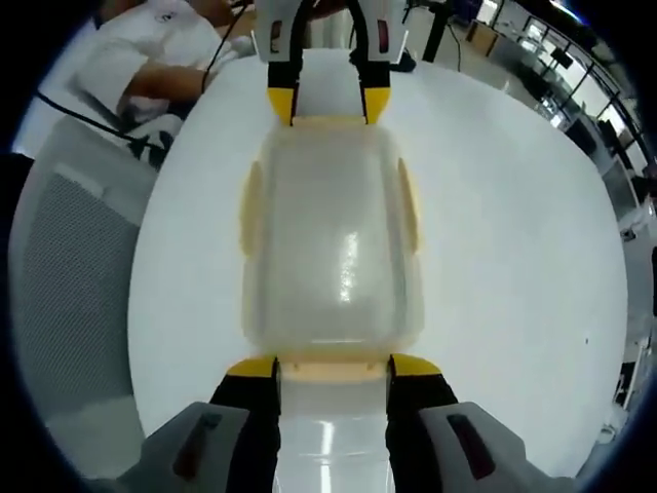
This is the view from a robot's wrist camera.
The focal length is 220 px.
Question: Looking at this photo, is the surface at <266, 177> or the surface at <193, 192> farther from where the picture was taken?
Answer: The surface at <193, 192>.

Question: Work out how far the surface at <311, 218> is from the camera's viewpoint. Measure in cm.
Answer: Around 13.1 cm.

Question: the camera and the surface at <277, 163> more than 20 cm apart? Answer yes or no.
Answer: No.

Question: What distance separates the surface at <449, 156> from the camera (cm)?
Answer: Around 18.7 cm.

